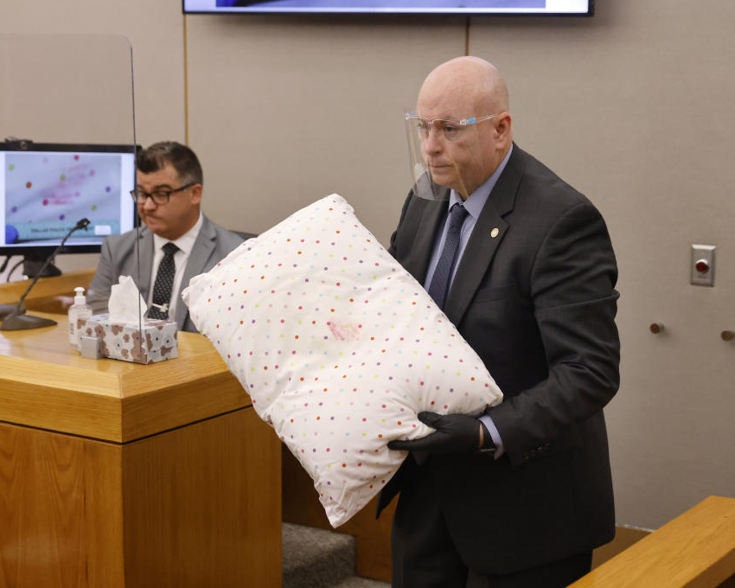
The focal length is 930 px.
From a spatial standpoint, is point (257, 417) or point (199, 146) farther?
point (199, 146)

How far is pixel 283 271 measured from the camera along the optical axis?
155 cm

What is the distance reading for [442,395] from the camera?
142cm

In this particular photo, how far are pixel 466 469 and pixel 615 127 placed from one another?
1.63 meters

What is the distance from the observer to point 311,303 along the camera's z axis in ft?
4.95

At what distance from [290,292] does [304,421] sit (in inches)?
8.7

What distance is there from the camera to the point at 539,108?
2.93 metres

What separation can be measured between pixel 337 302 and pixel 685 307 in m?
1.62

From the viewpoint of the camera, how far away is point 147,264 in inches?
104

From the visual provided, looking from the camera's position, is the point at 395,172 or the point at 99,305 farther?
the point at 395,172

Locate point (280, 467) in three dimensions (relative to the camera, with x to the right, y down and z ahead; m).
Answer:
(-0.21, 0.41, 2.20)

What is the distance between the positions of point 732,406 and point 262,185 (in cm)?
178

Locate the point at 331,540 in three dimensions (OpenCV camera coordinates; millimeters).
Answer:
(-109, 749, 2843)

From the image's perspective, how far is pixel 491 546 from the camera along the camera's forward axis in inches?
60.3

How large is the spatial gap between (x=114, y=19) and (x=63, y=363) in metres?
2.12

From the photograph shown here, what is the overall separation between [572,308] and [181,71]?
2513 mm

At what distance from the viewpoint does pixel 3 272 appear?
252 centimetres

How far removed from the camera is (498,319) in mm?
1494

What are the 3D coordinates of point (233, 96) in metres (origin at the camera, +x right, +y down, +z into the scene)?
(-0.50, -0.74, 3.44)

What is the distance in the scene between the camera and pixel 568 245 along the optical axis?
1.44 metres

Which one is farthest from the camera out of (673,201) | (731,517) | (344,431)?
(673,201)

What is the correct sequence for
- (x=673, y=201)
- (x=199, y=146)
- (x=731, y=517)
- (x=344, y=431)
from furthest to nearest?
(x=199, y=146) → (x=673, y=201) → (x=731, y=517) → (x=344, y=431)

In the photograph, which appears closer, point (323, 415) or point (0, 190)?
point (323, 415)
